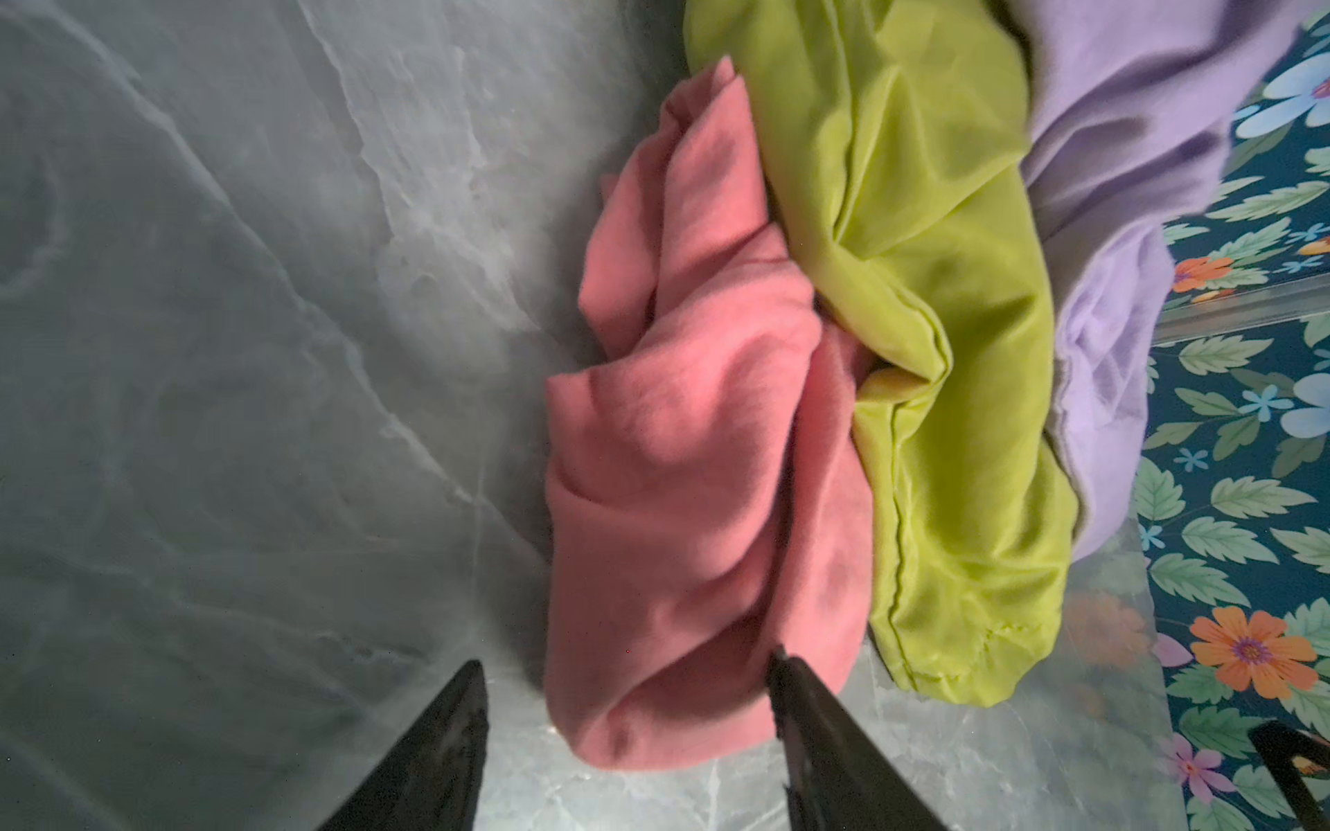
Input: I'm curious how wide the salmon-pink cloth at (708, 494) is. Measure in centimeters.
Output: 8.0 centimeters.
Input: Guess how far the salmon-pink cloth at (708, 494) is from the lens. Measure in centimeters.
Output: 10.3 centimeters.
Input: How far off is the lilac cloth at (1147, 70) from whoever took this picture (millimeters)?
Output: 115 millimeters.
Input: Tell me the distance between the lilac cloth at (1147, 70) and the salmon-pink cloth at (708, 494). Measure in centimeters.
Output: 14.8 centimeters.
